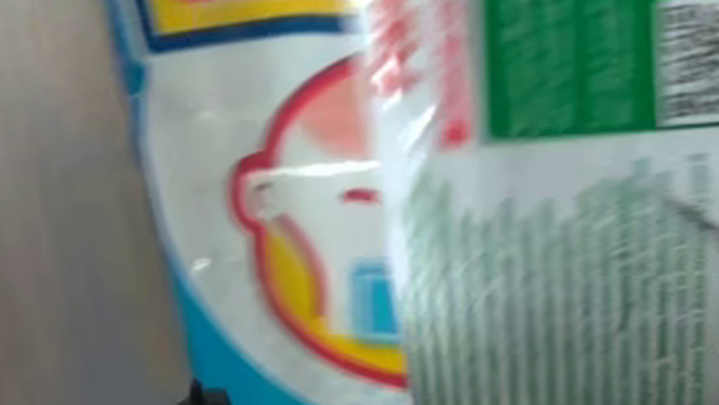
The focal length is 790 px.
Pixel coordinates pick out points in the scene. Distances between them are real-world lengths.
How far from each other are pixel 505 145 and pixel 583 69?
0.01m

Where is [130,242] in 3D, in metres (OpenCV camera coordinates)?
(-0.046, 0.008, 0.175)

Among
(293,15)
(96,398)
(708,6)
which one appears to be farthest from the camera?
(96,398)

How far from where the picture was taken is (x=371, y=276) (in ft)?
0.39

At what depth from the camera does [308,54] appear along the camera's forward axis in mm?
112

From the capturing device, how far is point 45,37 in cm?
16.5

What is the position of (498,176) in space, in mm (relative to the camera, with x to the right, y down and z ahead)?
(15, -3, 86)

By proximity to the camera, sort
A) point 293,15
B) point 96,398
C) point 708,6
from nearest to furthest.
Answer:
point 708,6 → point 293,15 → point 96,398

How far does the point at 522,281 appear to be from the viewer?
0.09m

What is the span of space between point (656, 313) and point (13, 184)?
14.0cm

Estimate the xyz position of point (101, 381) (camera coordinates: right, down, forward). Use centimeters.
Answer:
(-5.5, 3.9, 18.8)

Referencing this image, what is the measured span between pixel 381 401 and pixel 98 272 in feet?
0.26

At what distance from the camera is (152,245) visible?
173 mm

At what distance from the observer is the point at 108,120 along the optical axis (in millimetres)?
167

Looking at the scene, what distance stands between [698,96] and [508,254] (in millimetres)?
27

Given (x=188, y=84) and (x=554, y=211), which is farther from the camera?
(x=188, y=84)

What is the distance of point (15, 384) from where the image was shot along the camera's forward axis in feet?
0.64

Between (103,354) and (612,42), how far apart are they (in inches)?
5.60

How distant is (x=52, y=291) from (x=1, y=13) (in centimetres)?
5.9

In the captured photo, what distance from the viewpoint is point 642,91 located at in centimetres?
8.0

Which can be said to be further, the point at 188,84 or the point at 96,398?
the point at 96,398

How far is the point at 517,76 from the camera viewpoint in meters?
0.08
